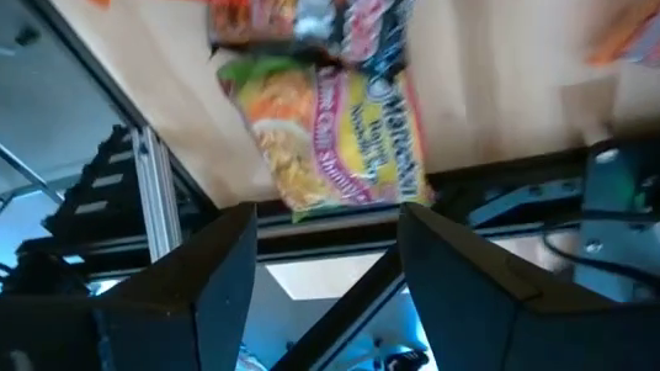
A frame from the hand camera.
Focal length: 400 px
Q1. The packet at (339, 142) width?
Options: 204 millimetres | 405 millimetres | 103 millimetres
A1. 103 millimetres

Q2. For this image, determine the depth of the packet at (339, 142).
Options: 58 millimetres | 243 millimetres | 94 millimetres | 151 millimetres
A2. 243 millimetres

